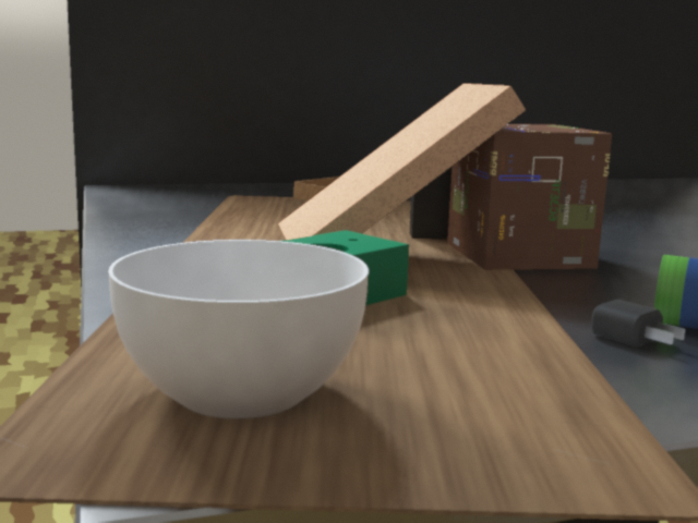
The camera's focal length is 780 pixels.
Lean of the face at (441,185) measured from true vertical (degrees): 0
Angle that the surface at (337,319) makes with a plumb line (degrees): 5
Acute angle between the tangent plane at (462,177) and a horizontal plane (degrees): 90
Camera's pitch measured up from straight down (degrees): 77
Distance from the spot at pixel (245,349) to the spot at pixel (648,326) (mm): 255
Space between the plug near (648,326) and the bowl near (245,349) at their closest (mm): 166
